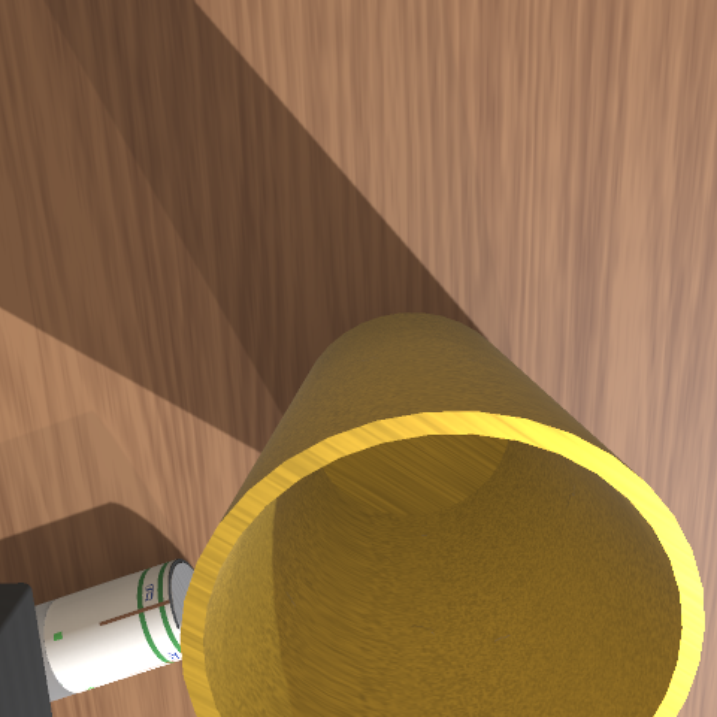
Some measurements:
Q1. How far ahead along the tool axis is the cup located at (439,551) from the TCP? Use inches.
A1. 3.2 in

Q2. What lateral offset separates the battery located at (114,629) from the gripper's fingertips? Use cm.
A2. left: 6.5 cm

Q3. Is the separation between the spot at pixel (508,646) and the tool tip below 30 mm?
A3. no

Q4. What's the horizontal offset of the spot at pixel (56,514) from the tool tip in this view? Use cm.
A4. left: 8.2 cm

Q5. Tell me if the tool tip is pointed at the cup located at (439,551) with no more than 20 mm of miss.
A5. no

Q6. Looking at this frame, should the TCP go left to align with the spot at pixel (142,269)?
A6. yes

